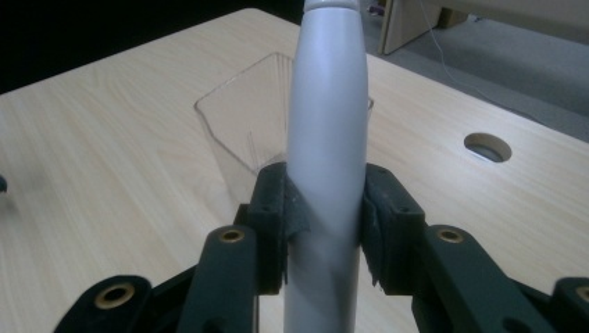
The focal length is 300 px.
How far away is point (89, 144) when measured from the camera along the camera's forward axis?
0.361 metres

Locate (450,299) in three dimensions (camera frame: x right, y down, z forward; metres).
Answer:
(0.028, 0.024, 0.053)

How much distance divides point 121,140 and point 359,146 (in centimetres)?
36.1

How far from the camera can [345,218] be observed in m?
0.087

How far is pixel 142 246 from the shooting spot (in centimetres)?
26.9

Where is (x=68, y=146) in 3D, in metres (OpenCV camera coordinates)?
(-0.270, -0.024, 0.360)

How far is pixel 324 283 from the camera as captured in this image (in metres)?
0.089

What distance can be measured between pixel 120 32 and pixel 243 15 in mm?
248

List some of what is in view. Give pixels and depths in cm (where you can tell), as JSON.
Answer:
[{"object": "thick white handle", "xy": [327, 139], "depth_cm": 8.3}, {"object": "clear cup", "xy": [239, 136]}]

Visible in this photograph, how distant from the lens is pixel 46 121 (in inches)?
15.56

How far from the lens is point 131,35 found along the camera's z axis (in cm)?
61.2

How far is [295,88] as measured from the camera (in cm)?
8.6

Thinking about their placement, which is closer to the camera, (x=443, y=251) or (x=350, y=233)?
(x=443, y=251)

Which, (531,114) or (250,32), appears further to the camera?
(531,114)

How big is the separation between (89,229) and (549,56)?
2.480 m

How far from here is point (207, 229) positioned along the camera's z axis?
27.8cm

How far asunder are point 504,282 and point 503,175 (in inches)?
12.58

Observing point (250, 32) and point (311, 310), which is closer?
point (311, 310)
